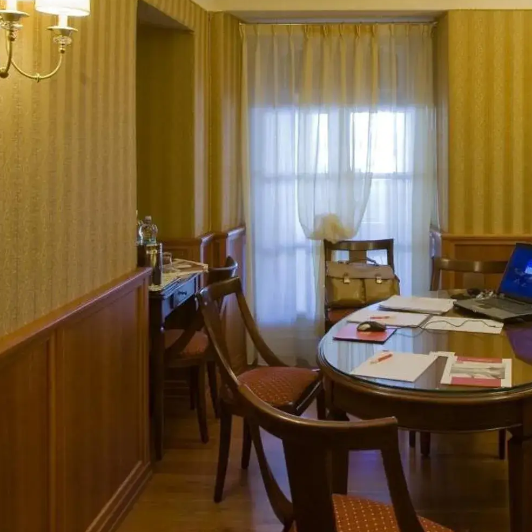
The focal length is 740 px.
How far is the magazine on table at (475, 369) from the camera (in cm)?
239.6
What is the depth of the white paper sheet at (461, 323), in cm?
305.7
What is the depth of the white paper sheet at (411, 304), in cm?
346.3
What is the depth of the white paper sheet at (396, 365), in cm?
245.3
